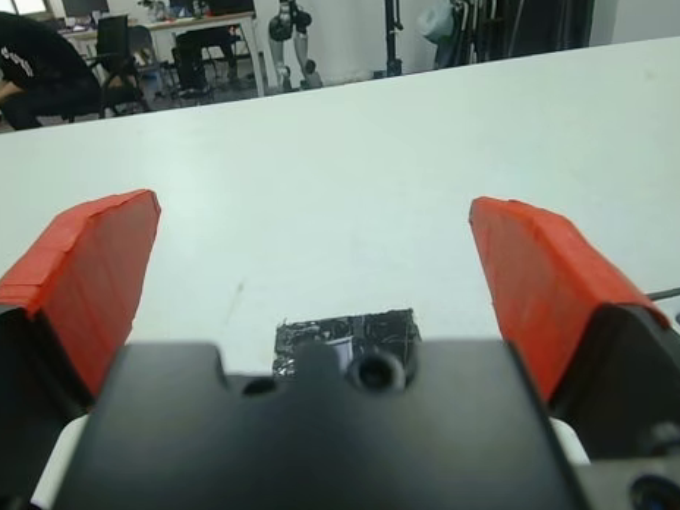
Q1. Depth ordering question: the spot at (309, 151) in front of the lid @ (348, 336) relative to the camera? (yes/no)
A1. no

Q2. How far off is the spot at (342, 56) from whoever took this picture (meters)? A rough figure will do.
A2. 3.54 m

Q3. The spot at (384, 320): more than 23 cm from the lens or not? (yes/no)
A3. no

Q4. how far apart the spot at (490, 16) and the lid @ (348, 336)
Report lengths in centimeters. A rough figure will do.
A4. 273 cm

